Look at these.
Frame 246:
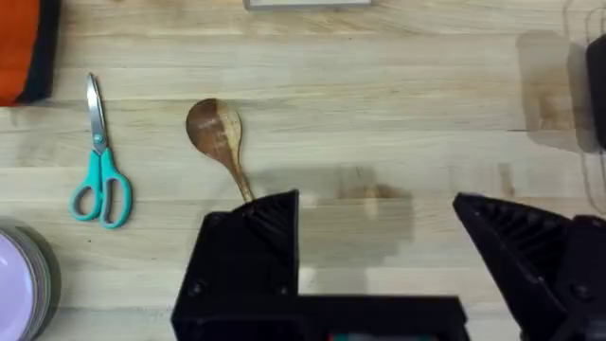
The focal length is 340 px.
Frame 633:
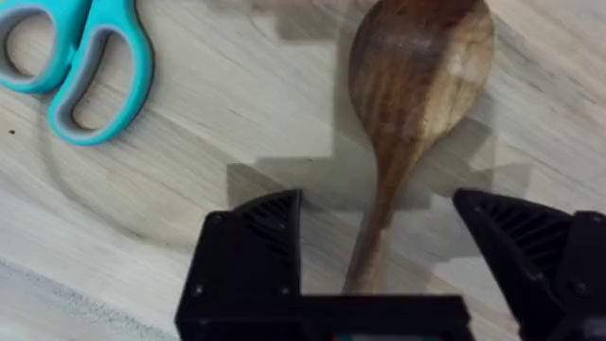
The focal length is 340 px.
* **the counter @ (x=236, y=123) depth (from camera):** 19 centimeters
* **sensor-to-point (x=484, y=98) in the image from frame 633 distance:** 19 centimeters
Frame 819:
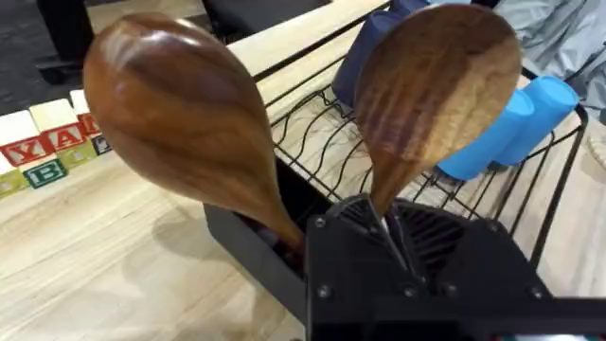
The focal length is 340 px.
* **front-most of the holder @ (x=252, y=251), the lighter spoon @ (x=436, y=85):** the lighter spoon
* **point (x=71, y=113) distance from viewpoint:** 30 centimeters
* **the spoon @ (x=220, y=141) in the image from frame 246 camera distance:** 45 centimeters
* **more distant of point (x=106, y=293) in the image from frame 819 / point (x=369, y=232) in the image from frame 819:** point (x=106, y=293) in the image from frame 819
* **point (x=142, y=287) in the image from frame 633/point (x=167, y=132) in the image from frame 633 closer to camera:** point (x=167, y=132) in the image from frame 633
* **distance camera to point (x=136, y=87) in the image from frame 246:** 47 centimeters
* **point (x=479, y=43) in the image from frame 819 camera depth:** 15 centimeters
